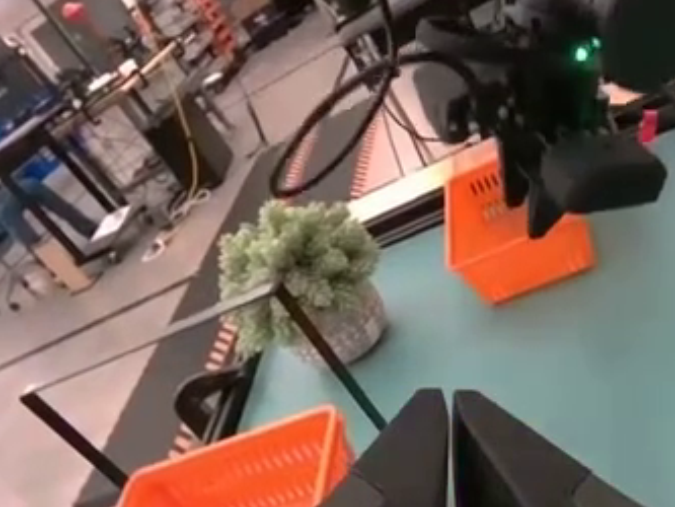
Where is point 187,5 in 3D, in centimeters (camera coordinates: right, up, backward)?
(-96.5, 160.9, -448.2)

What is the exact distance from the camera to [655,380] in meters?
0.38

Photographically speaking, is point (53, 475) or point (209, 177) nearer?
point (53, 475)

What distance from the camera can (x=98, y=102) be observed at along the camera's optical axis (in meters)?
3.95

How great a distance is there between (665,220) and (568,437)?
20.8 cm

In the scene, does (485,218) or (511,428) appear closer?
(511,428)

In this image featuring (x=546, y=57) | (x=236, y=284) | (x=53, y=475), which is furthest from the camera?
(x=53, y=475)

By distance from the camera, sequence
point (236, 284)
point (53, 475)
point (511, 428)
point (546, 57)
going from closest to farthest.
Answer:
point (511, 428), point (546, 57), point (236, 284), point (53, 475)

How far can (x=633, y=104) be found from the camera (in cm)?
60.1

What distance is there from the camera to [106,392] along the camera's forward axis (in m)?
2.93

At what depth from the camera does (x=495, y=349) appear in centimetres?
48.2

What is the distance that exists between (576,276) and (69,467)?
2553 mm

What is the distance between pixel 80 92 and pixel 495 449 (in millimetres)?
4274

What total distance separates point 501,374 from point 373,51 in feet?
2.33

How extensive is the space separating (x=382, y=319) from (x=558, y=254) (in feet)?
0.54

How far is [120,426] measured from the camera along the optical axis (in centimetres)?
261.7

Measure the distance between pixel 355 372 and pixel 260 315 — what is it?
9.7 cm

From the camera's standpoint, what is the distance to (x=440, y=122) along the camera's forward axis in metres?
0.37

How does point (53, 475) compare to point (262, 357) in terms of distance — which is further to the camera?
point (53, 475)

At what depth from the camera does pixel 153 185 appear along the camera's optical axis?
4300 millimetres

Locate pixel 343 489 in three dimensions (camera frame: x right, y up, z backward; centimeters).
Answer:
(0.1, -2.5, -6.8)

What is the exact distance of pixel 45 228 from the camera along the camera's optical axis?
4.00 m

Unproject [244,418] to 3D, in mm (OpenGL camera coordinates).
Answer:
(-84, -151, -596)
